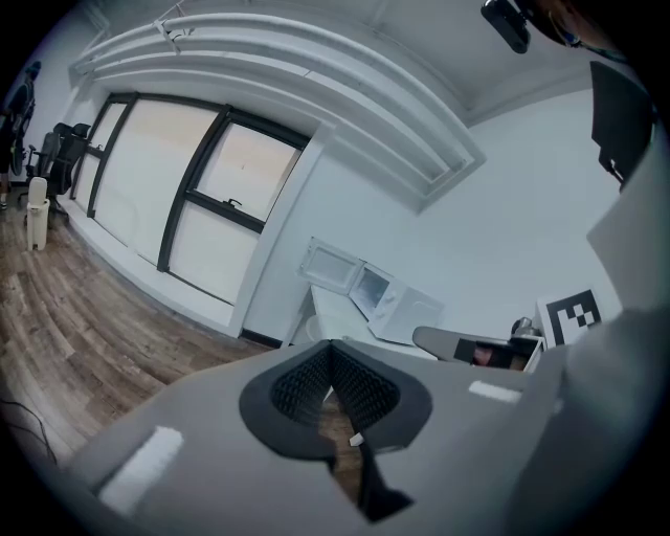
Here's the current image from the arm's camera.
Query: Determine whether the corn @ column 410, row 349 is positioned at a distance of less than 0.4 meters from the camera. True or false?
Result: No corn in view.
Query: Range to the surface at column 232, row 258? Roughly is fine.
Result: 1.24 meters.
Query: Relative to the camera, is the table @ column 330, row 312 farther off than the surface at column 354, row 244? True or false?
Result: False.
